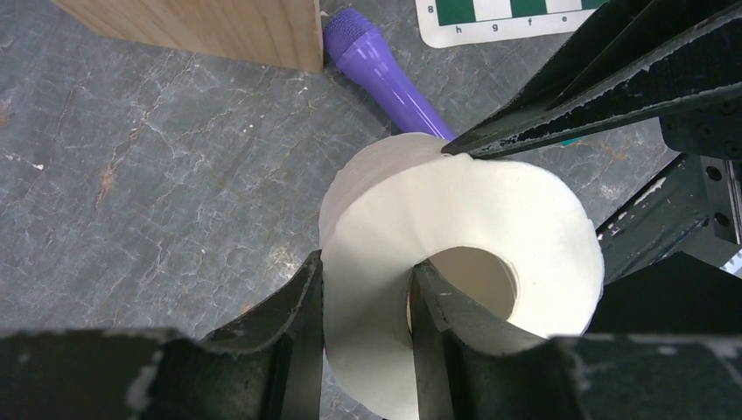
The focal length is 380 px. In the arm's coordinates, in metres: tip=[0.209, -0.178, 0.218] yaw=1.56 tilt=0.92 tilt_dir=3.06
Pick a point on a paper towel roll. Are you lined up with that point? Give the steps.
Paper towel roll: pixel (418, 201)
Spot straight below the gripper: (372, 258)
Error right in the image: about 0.012 m
Error up in the image: about 0.020 m
Image right, in the arm's axes = (cos(yaw), sin(yaw)) = (cos(1.56), sin(1.56)) = (0.011, 1.000)
Image up, in the arm's axes = (-sin(yaw), cos(yaw)) = (-1.000, 0.011)
Move = error right * image right + error up * image up = 0.012 * (0.011, 1.000) + 0.020 * (-1.000, 0.011) = (-0.020, 0.012) m
New position = tip + move = (0.209, -0.178) + (-0.020, 0.012) = (0.189, -0.166) m
Distance to move = sqrt((-0.020)^2 + 0.012^2) = 0.023 m
Lined up (within 0.02 m)? 0.023 >= 0.02, so no
